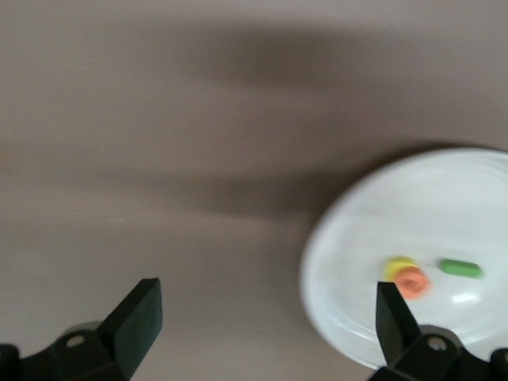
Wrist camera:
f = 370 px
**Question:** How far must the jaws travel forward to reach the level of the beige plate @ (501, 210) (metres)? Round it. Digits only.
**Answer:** 0.09

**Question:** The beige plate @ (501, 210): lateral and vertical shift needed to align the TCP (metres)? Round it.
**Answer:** right 0.16 and up 0.01

